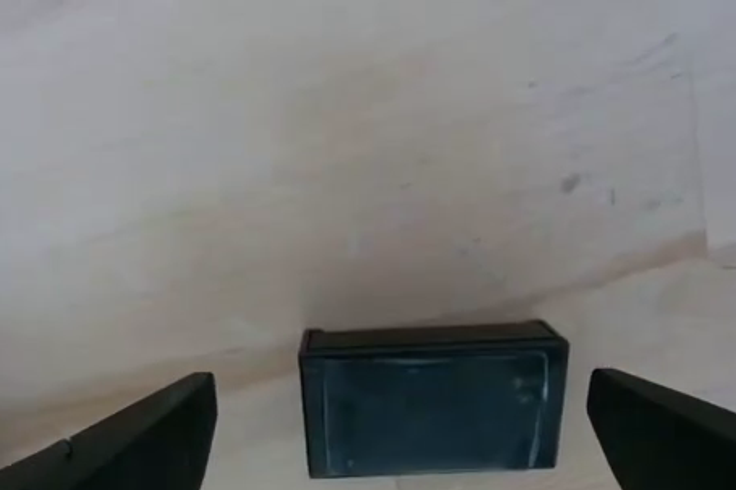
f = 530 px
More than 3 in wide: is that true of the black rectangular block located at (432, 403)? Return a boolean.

false

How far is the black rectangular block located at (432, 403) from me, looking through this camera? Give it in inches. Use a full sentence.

The black rectangular block located at (432, 403) sits 4.9 in from the camera.

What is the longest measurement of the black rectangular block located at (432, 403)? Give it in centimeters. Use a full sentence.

The span of the black rectangular block located at (432, 403) along its longest direction is 6.2 cm.

